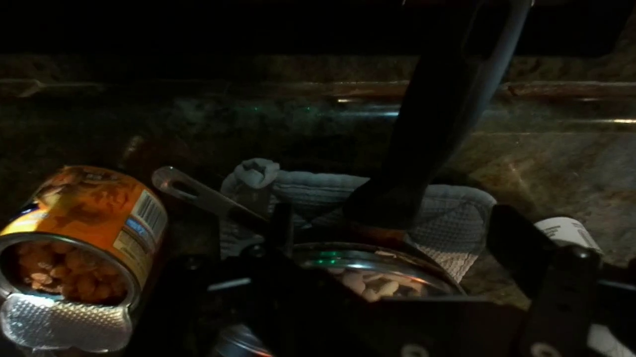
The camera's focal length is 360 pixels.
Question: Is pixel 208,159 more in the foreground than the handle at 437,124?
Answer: No

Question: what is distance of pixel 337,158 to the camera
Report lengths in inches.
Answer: 9.4

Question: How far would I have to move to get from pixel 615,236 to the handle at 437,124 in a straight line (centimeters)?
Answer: 25.2

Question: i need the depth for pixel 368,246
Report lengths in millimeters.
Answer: 210

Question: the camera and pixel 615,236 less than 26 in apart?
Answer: Yes

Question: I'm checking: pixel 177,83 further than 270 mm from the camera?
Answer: Yes

